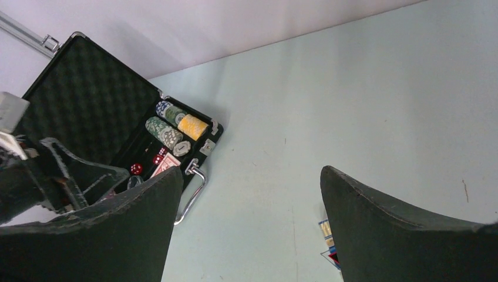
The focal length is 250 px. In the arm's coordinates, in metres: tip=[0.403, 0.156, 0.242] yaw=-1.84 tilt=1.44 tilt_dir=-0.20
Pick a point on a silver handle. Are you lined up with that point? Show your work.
Silver handle: at (192, 168)
Spot straight below the gripper: (342, 235)
Error right in the picture ~ -0.240 m
Error up in the picture ~ 0.135 m
Picture right, in the arm's axes = (cos(yaw), sin(yaw)) = (cos(-1.84), sin(-1.84)) = (-0.266, -0.964)
Picture up, in the arm's axes = (-sin(yaw), cos(yaw)) = (0.964, -0.266)
Move = error right * picture right + error up * picture up = -0.240 * (-0.266, -0.964) + 0.135 * (0.964, -0.266) = (0.194, 0.195) m
Target = tip + move = (0.403, 0.156) + (0.194, 0.195) = (0.597, 0.351) m
Length of the move = sqrt(0.194**2 + 0.195**2) = 0.275 m
Lined up (within 0.02 m)? 0.275 >= 0.02, so no
